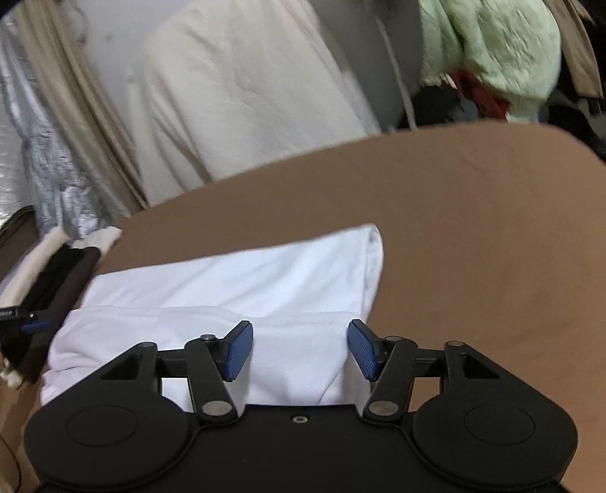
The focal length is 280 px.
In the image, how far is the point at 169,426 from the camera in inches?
1.85

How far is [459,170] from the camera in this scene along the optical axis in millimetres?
319

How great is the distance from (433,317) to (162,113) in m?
0.86

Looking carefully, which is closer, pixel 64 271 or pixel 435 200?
pixel 435 200

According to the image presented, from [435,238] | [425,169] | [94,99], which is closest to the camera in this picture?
[435,238]

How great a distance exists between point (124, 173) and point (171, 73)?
2.425 ft

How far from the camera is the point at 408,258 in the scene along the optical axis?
0.25m

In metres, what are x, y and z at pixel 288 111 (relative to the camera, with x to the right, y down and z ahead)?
(-0.049, -0.394, 0.653)

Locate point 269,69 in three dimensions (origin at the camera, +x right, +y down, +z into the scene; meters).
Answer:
(-0.098, -0.503, 0.601)

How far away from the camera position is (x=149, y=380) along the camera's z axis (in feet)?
0.22

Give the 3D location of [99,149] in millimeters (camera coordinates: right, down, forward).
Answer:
(-998, -549, 1002)

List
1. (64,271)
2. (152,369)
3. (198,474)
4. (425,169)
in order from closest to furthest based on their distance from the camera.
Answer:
(198,474), (152,369), (425,169), (64,271)

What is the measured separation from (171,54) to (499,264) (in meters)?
0.91

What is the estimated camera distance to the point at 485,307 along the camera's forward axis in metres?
0.18

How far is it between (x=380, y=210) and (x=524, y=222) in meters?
0.17

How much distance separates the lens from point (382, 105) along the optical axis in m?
0.75

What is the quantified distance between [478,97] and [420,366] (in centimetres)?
91.6

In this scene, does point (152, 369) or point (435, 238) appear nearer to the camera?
point (152, 369)

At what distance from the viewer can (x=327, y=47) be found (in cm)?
60.2

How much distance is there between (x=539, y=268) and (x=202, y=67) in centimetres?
84.6

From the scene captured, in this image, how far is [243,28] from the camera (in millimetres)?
546

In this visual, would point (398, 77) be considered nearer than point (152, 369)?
No

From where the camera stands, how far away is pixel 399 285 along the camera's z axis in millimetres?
231
